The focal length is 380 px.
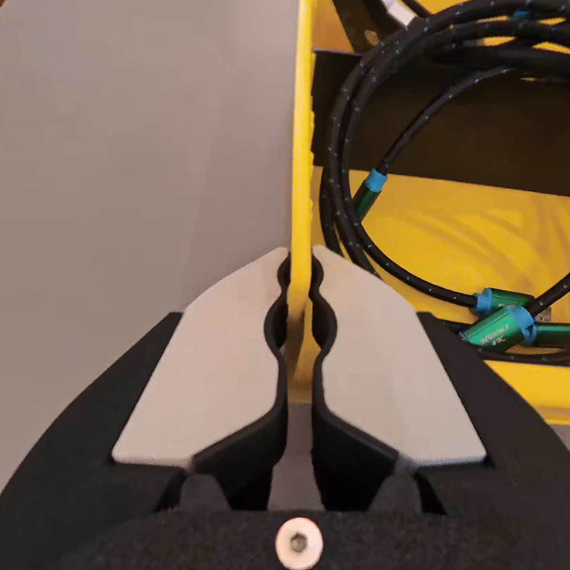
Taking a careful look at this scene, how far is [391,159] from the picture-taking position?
0.613ft

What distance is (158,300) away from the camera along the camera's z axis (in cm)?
21.1

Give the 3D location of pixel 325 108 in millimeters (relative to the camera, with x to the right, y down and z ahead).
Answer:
(23, -96, 204)

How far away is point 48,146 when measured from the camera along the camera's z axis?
9.70 inches

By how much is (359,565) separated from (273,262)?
8.0 cm

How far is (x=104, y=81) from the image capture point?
27.2 centimetres

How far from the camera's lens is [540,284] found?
0.222 metres

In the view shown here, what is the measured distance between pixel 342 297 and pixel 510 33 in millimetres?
154

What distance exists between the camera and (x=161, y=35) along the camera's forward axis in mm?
295

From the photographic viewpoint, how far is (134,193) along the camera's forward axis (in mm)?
237

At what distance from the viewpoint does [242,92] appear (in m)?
0.278

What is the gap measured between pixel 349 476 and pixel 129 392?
0.150ft

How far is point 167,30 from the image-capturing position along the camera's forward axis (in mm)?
298

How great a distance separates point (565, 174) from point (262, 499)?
0.259 metres

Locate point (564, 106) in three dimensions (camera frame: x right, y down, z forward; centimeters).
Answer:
(14.9, -9.5, 19.2)

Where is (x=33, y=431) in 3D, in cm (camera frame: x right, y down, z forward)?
(-11.4, 6.7, 18.2)

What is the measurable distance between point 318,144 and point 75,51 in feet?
0.651
